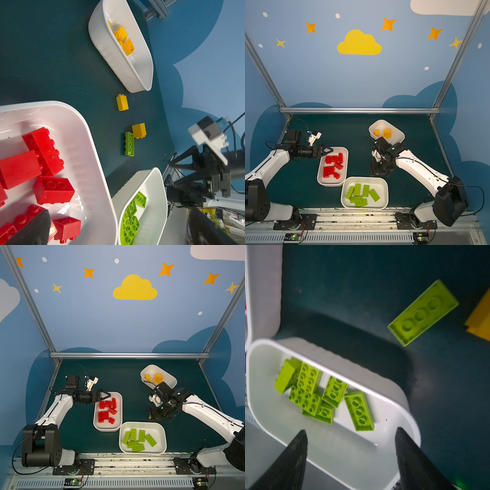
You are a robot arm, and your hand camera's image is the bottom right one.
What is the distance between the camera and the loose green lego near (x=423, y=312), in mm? 160
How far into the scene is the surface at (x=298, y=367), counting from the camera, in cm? 20.8
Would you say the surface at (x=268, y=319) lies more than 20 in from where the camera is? no
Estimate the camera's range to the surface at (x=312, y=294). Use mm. 182
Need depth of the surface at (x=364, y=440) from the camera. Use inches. 9.6
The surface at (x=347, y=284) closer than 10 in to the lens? yes
